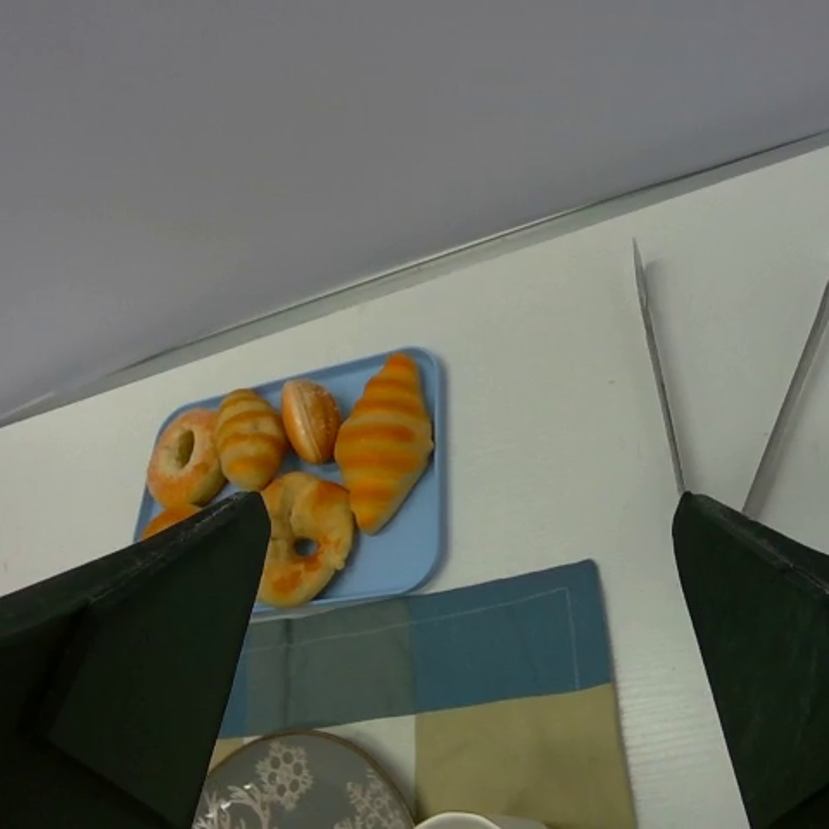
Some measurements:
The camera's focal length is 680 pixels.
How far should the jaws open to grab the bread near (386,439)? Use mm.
I'd say 76 millimeters.
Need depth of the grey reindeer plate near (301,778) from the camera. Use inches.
17.8 inches from the camera.
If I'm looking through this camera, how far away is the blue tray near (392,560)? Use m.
The camera is 0.518 meters from the blue tray near (392,560).
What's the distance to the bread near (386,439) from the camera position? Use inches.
Roughly 20.5 inches from the viewpoint.
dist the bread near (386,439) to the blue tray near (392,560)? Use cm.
Roughly 9.2 centimeters.
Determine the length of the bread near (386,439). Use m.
It comes to about 0.113 meters.
